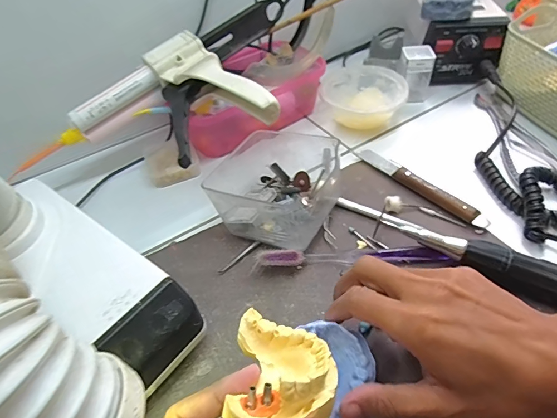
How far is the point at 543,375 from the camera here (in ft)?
0.662

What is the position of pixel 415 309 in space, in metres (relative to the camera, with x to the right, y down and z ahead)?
(0.078, 0.057, 0.220)

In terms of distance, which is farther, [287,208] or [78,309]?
[287,208]

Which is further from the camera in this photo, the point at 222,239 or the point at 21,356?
the point at 222,239

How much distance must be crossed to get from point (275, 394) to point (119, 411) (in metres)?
0.069

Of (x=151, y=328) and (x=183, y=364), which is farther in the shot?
(x=183, y=364)

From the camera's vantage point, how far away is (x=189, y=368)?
0.284 metres

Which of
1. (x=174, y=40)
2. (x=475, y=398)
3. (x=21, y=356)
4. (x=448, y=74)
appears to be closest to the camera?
(x=21, y=356)

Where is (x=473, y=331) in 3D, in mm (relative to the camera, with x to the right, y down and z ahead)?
(107, 67, 211)

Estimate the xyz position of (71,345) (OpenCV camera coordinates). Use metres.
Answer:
(-0.081, 0.053, 0.150)

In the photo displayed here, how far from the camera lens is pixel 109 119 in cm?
39.6

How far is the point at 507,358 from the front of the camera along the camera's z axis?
8.03 inches

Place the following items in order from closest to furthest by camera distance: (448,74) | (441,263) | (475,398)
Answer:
(475,398), (441,263), (448,74)

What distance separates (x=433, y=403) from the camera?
0.216 meters

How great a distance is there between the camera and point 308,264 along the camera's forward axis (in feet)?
1.117

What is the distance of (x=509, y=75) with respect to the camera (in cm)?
46.5

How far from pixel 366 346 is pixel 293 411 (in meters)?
0.094

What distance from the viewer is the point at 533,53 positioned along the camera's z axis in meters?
0.423

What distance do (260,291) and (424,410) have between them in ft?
0.497

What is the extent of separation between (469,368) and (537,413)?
0.041m

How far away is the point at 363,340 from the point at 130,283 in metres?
0.162

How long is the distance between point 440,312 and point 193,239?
23.2 cm

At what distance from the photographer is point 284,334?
0.220 m
